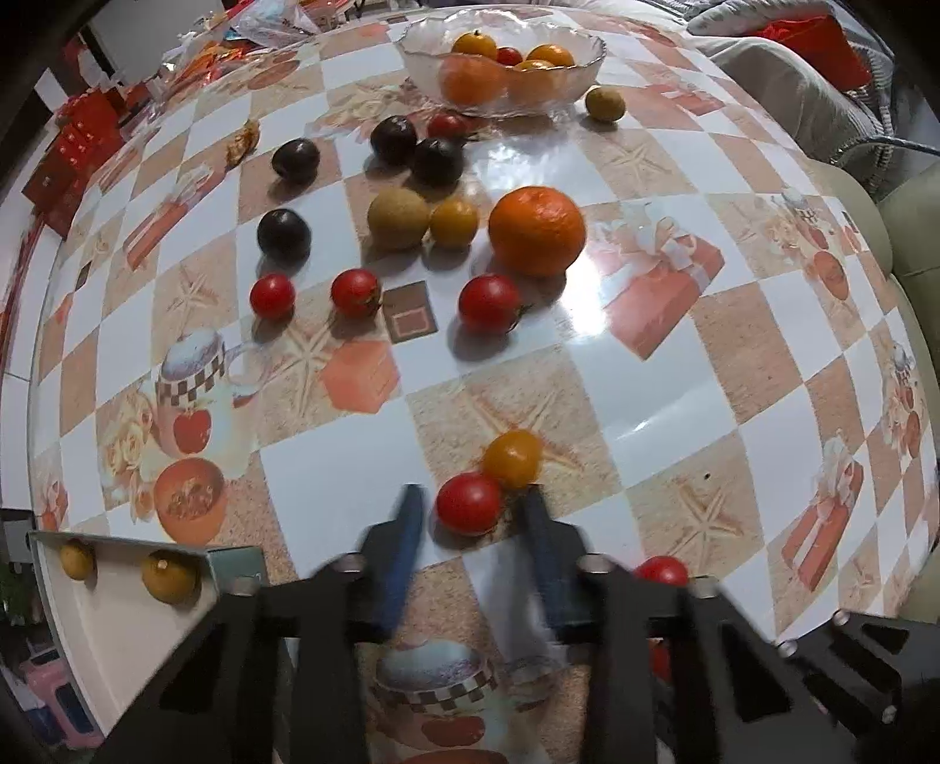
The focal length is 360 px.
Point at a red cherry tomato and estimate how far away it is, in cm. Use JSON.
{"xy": [468, 505], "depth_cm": 11.2}
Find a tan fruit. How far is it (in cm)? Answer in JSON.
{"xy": [399, 215], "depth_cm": 13.0}
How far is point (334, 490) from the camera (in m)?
0.128
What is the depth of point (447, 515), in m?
0.113
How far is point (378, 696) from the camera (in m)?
0.110
